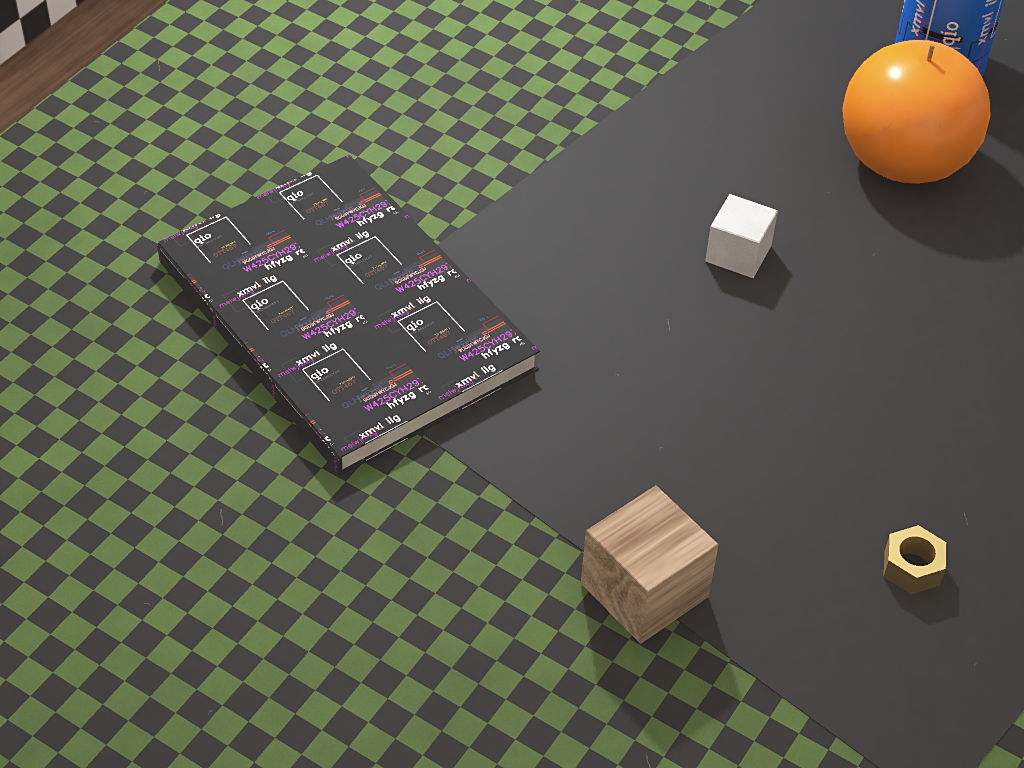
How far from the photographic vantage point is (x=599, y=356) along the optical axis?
3.160ft

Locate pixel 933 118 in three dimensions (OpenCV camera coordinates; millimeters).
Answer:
(218, -137, 998)

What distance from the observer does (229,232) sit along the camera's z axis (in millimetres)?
992

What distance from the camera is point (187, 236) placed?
0.990 m

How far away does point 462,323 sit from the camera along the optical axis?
3.136 ft

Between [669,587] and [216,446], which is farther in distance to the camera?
[216,446]

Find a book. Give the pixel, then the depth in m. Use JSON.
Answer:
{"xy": [347, 312], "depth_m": 0.959}

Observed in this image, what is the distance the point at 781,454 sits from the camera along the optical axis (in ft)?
3.037

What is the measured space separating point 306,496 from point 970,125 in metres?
0.398

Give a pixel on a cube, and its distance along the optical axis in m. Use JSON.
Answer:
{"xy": [648, 563], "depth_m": 0.832}

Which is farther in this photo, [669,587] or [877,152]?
[877,152]

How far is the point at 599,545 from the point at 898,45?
353 mm

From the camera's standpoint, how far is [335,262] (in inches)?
38.61

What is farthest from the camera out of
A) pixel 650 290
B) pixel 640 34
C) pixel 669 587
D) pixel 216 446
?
pixel 640 34

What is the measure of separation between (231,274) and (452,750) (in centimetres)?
28.7

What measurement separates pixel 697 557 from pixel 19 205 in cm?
42.4

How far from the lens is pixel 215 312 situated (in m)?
0.957

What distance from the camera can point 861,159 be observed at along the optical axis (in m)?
1.037

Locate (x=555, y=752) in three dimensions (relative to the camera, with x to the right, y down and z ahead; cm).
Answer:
(1.8, 15.6, 81.8)
